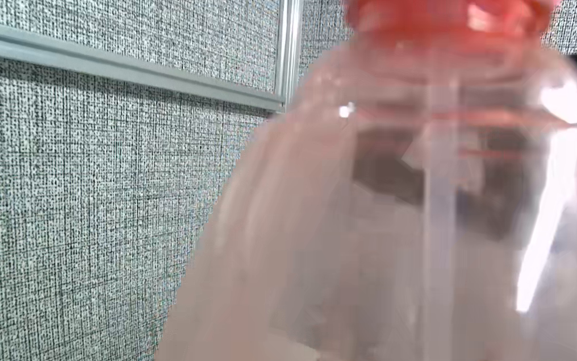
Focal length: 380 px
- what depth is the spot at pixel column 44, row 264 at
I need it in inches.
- ~20.8 inches.
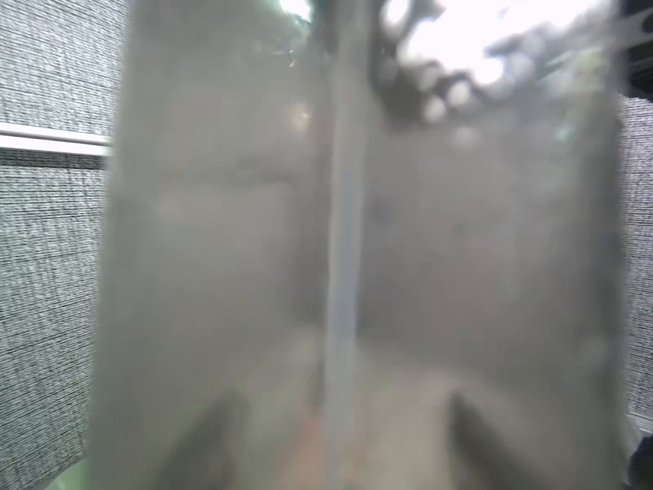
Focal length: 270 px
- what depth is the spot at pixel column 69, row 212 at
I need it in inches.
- ~16.8 inches.
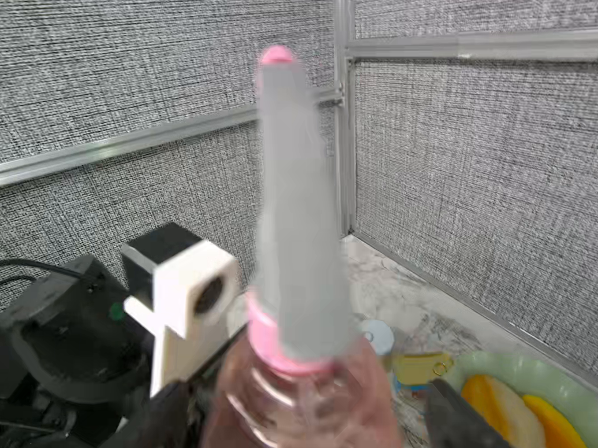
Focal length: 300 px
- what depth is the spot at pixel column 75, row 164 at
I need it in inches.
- ~20.2 inches.
